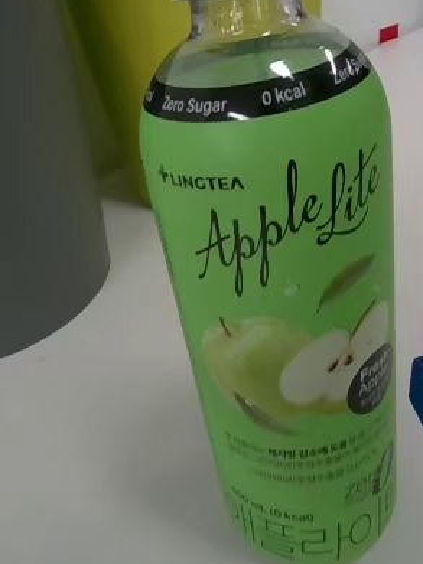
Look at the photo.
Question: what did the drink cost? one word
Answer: Unknown

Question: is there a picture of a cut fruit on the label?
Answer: Yes, a halved apple is printed on it.

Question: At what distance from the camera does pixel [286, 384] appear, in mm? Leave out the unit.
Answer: 151

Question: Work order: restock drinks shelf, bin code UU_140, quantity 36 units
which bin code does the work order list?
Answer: The work order lists bin code UU_140.

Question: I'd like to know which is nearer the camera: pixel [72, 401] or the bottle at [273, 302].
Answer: bottle at [273, 302]

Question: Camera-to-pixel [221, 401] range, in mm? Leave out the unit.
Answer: 165

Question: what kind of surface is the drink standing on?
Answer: a plain white surface

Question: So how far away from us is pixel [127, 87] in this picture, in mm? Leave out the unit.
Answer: 374

